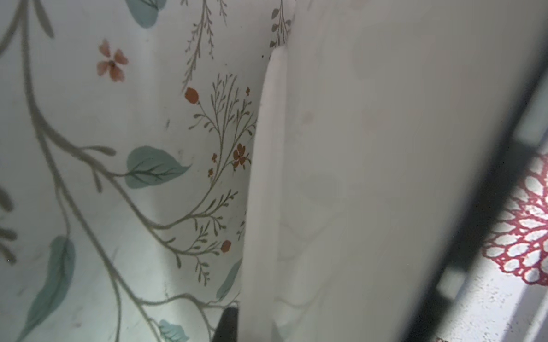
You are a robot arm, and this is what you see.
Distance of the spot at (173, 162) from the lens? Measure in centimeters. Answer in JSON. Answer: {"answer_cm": 12.4}
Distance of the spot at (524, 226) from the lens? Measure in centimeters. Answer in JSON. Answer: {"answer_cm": 46.0}
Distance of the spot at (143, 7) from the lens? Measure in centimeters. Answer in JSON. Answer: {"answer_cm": 9.6}
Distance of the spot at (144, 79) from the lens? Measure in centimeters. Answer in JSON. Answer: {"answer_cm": 10.2}
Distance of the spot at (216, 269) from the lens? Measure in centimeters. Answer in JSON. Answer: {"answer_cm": 17.2}
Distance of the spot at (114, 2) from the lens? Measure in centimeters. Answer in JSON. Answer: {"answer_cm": 8.7}
